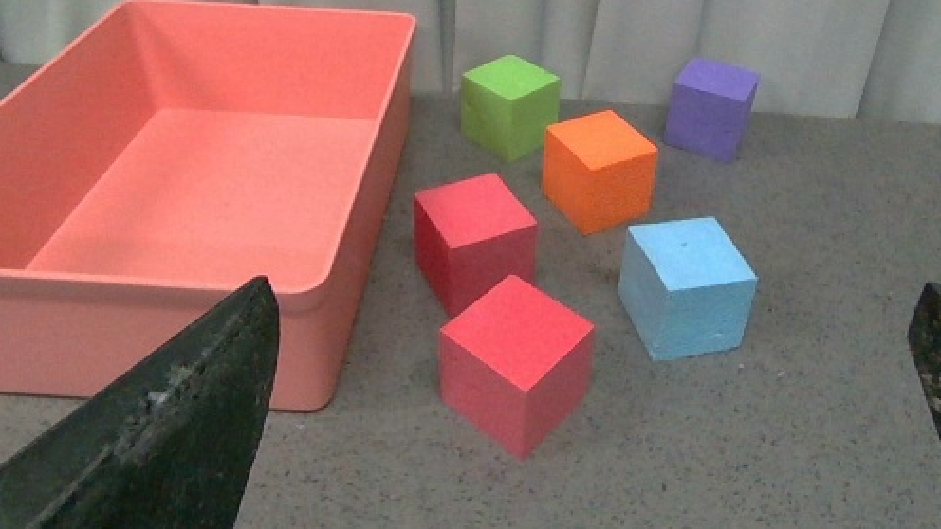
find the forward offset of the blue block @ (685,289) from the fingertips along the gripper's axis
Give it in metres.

0.261 metres

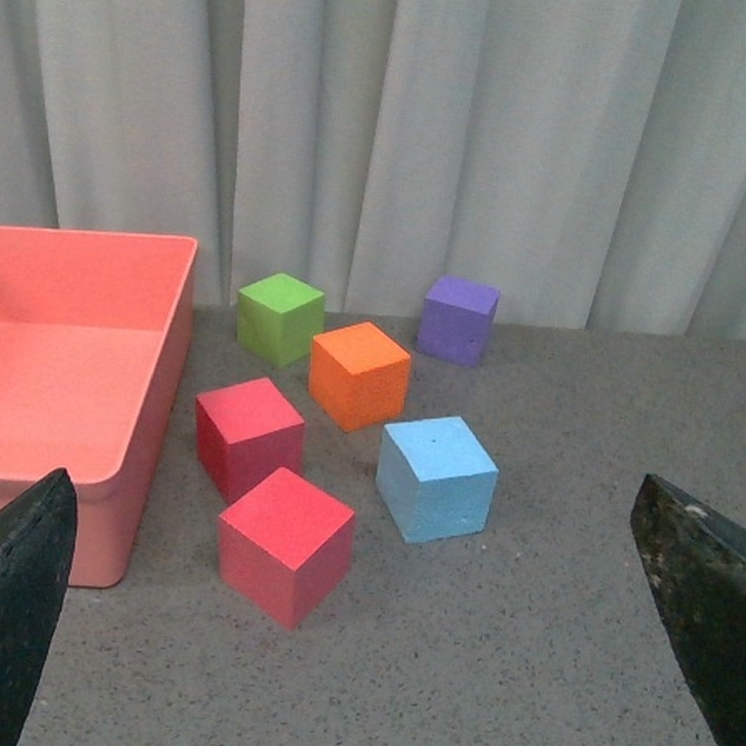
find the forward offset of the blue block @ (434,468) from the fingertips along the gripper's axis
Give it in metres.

0.271 metres

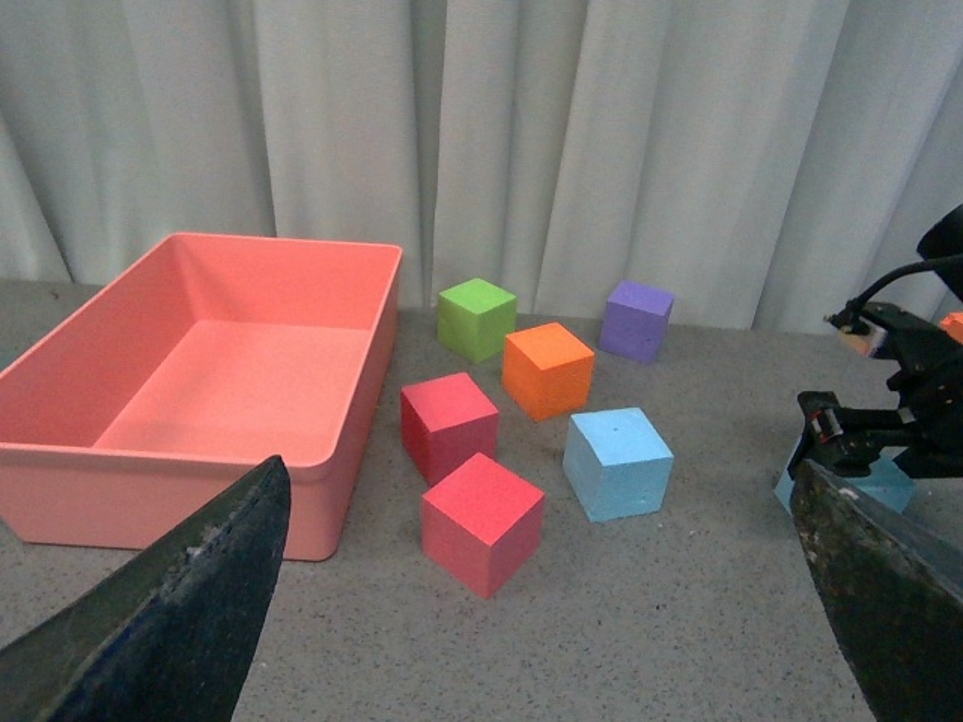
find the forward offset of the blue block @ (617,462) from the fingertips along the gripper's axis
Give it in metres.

0.261 metres

